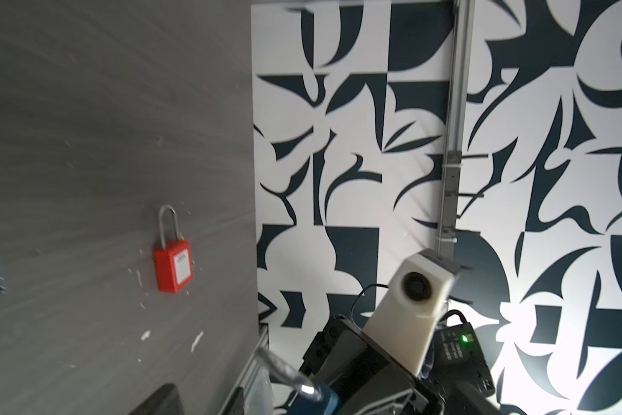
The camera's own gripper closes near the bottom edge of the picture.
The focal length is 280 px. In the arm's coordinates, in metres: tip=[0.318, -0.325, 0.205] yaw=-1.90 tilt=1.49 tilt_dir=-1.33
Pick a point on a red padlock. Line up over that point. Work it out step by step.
Red padlock: pixel (173, 269)
Going straight down, the gripper lands: left of the picture
Error right in the picture ≈ 0.191 m
Error up in the picture ≈ 0.044 m
Picture right, in the arm's axes = (cos(yaw), sin(yaw)) = (cos(-1.90), sin(-1.90)) = (-0.323, -0.946)
Picture up, in the arm's axes = (-sin(yaw), cos(yaw)) = (0.946, -0.323)
Move = error right × picture right + error up × picture up = 0.191 × (-0.323, -0.946) + 0.044 × (0.946, -0.323) = (-0.020, -0.195) m
New position = tip + move = (0.318, -0.325) + (-0.020, -0.195) = (0.298, -0.520) m
Length of the move = √((-0.020)² + (-0.195)²) = 0.196 m
Lined up to begin with (within 0.02 m)? 0.196 ≥ 0.02, so no
